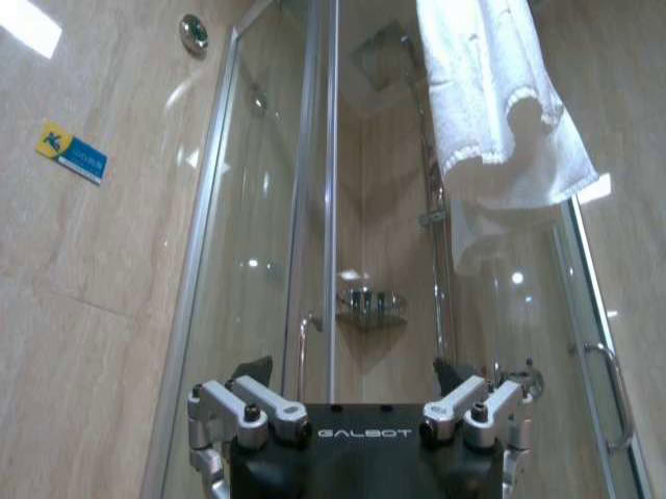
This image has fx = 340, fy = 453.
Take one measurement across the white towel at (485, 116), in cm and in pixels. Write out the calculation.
True size ≈ 24.0 cm
Opposite edges: (434, 125), (561, 103)
Apparent size = sqrt((561 - 434)^2 + (125 - 103)^2) = 129 px
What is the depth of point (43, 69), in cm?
72.9
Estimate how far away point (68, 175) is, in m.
0.721
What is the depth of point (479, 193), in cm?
58.9
